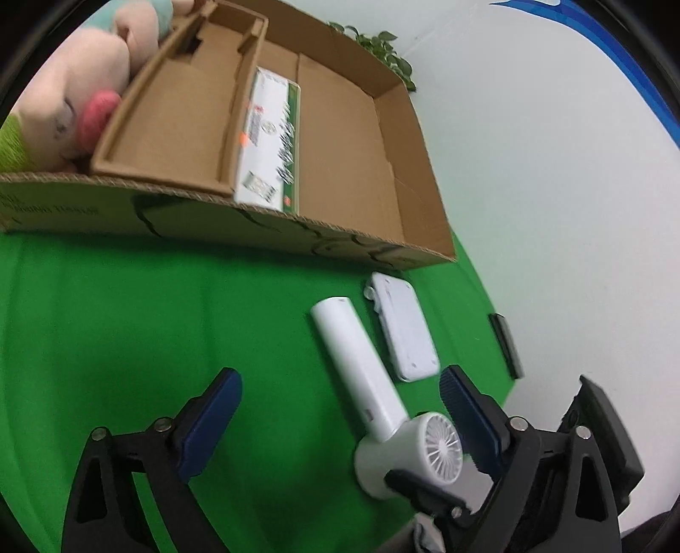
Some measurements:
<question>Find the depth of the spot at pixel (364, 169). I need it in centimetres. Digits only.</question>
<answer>30</answer>
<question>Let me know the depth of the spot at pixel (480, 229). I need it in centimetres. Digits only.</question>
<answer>67</answer>
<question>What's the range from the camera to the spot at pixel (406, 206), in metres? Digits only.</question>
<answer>0.33</answer>
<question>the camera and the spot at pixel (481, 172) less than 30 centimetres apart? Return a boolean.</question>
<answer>false</answer>
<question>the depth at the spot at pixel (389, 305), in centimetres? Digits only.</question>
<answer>23</answer>
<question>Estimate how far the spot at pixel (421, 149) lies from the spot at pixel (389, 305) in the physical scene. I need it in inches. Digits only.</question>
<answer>9</answer>
